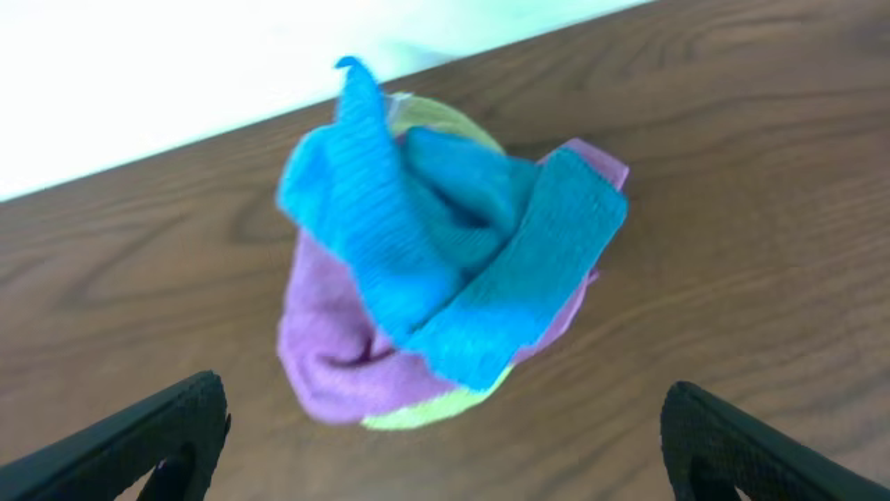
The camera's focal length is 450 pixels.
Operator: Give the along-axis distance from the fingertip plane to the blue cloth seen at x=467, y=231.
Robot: 114 mm
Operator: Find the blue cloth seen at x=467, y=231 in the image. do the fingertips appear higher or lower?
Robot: lower
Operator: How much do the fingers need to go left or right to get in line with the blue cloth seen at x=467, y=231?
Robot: right: 11 mm
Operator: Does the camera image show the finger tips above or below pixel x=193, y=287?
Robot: below
